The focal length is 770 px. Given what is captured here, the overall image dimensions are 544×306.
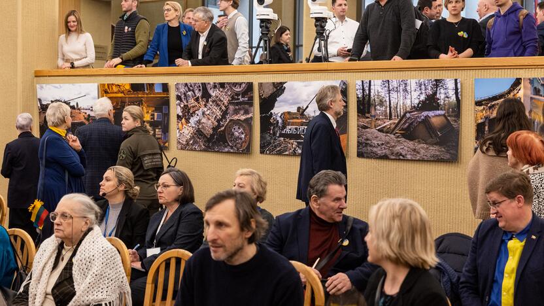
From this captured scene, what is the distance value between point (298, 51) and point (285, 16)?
0.85 metres

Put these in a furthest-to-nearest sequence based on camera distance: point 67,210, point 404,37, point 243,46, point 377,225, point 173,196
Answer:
1. point 243,46
2. point 404,37
3. point 173,196
4. point 67,210
5. point 377,225

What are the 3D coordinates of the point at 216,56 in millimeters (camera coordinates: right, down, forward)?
(-557, -961, 7648)

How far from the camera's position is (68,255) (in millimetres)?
4363

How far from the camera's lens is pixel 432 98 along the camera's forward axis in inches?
232

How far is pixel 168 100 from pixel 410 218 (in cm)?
506

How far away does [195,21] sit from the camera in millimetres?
7816

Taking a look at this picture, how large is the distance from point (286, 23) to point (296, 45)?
1.69ft

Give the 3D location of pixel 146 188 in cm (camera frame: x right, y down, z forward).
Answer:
(-111, 31, 679)

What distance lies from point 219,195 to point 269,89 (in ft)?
12.2

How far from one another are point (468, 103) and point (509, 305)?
235 cm

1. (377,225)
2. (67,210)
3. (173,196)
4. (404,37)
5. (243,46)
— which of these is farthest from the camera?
(243,46)

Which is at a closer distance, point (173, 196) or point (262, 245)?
point (262, 245)

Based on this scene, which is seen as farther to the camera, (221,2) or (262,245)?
(221,2)

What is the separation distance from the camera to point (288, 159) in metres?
6.74

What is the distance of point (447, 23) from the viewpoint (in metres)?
6.61

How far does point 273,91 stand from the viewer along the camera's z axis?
22.3 ft

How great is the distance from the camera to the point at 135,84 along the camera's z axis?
25.7 ft

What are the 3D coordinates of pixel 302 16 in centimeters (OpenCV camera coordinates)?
(65, -295, 1653)

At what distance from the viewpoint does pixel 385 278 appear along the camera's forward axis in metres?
3.01

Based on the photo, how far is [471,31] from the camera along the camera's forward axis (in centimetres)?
657

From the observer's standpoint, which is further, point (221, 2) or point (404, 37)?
point (221, 2)

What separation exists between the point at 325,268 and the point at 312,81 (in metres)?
2.48
